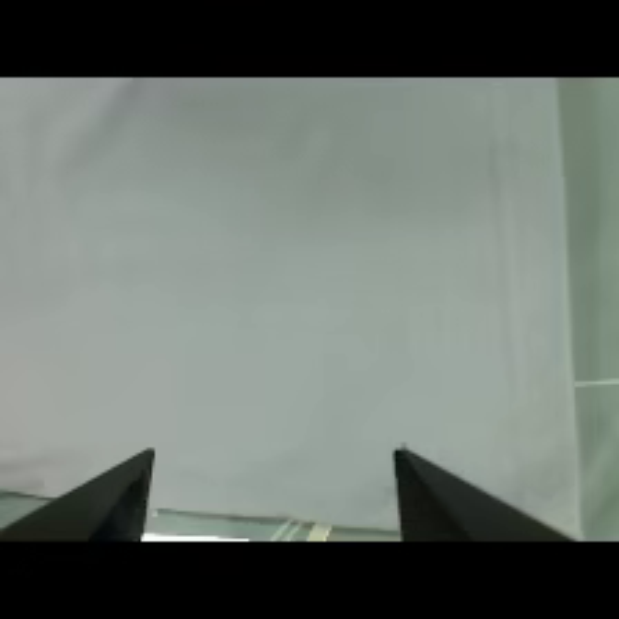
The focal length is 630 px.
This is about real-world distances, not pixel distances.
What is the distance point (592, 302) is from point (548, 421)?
5.4cm

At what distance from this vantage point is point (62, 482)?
1.402 ft

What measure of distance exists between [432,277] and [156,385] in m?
0.172

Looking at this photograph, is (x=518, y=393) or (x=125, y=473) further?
(x=518, y=393)

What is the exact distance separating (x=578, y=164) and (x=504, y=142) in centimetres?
2.8

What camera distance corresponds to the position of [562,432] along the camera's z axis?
0.881 ft

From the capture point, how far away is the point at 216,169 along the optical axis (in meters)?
0.308

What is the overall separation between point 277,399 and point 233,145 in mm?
129

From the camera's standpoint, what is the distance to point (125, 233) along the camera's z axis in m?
0.344

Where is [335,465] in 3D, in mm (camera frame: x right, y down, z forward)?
(35, 63, 326)

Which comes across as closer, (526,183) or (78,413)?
(526,183)

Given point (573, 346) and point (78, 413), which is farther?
point (78, 413)

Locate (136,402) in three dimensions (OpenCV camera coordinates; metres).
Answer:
(-0.078, 0.035, 0.377)

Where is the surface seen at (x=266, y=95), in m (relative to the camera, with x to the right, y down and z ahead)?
(-0.001, -0.113, 0.287)

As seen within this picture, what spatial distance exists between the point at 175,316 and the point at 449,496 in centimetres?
21.6

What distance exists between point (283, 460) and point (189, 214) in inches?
5.46

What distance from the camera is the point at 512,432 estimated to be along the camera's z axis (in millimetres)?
279

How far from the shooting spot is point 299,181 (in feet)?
0.943

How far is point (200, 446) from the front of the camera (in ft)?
1.196

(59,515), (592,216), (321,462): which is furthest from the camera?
(321,462)

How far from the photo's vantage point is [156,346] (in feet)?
1.172

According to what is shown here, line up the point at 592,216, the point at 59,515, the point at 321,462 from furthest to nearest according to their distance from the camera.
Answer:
the point at 321,462 → the point at 592,216 → the point at 59,515

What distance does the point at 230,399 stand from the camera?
344 mm
